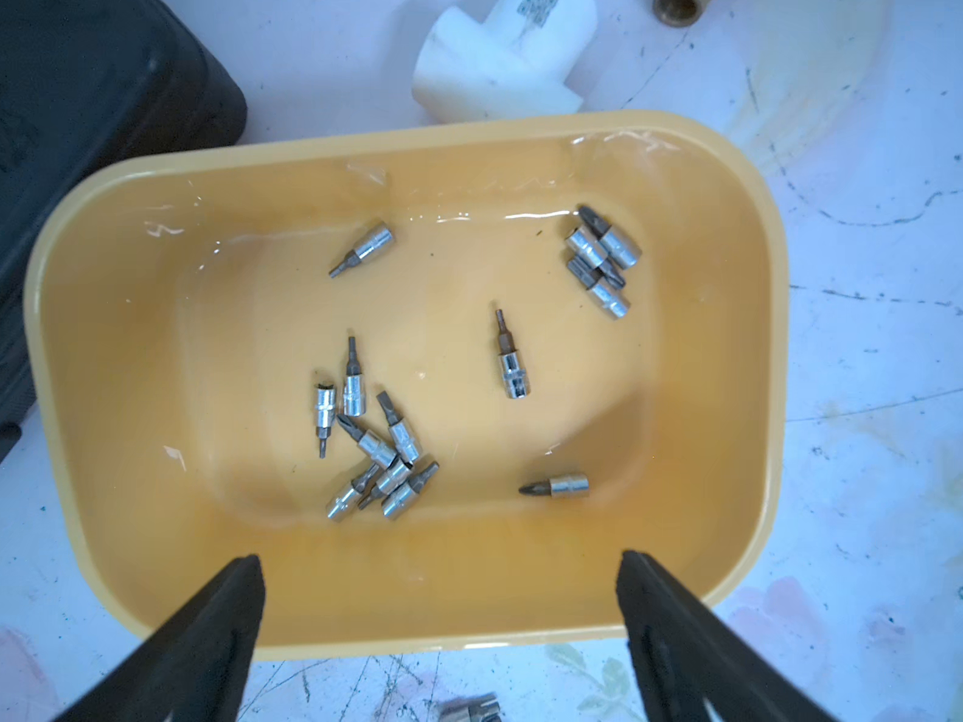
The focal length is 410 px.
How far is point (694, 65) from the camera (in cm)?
18.0
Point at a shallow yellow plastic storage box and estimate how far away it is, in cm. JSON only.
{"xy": [190, 317], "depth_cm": 19.0}
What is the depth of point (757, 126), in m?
0.183
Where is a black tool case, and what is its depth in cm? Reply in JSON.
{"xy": [19, 89], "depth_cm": 12.5}
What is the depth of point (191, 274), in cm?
18.6
